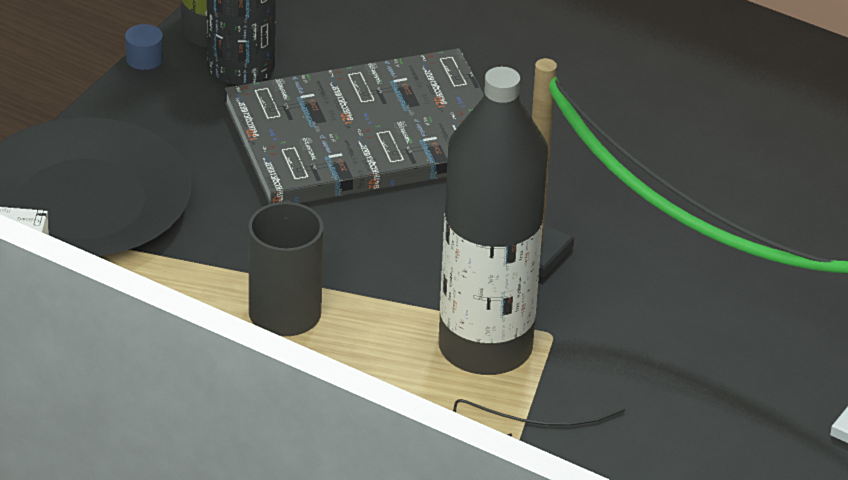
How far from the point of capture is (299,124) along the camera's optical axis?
331.2 cm

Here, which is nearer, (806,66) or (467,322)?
(467,322)

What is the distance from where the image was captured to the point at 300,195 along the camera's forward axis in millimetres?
3245

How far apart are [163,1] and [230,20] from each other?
5.154 feet

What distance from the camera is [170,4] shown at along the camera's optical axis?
15.997ft

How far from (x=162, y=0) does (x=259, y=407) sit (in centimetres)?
263.9

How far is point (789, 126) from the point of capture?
3.37 m

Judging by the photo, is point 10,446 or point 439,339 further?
point 439,339

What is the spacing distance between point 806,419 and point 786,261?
0.483ft

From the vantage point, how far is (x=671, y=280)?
3185mm

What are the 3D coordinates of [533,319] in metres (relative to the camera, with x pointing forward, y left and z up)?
(3.068, -0.100, -0.073)

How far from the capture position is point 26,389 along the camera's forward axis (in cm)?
242.7

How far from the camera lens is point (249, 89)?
10.994 feet

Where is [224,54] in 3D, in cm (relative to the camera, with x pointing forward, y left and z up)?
(335.7, 19.9, 18.5)

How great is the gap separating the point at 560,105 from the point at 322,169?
297 mm

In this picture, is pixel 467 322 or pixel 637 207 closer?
pixel 467 322

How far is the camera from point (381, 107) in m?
3.34
